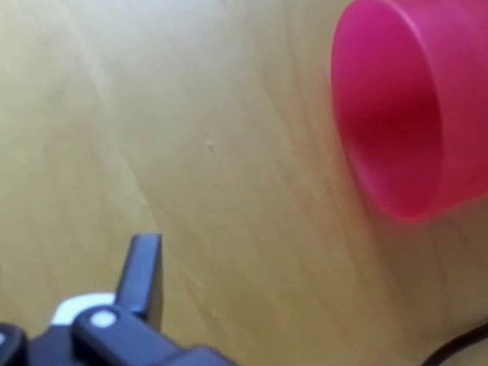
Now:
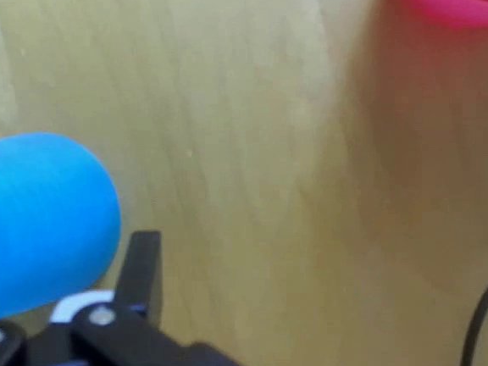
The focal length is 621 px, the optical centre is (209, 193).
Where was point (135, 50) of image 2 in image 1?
out of view
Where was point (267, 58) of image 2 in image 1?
[94, 242]
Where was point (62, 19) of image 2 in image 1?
out of view
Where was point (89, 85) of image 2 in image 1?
out of view
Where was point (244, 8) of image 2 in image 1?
[56, 196]
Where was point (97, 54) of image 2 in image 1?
out of view
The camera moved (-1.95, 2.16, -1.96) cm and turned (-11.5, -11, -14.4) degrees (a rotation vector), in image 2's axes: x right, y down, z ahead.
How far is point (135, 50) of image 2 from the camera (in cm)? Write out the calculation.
Same point in image 1: out of view, so can't triangulate
Depth by eye ≈ 26.8 cm
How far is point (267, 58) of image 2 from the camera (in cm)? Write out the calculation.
Same point in image 1: (94, 242)
Lens distortion: small
Corrected for the turn = (94, 242) rotated by (11.5, 11, 14.4) degrees = (220, 103)
Shift in x = 220 - 267 = -47 px
Pixels from centre = 220 - 209 = 11 px
Depth = (focal length × move right - pixels from centre × move ahead) / shift = (621 × (-1.95) - 11 × (-1.96)) / (-47) = (-1210.95 - (-21.56)) / (-47) = -1189.39 / (-47) = 25.3 cm
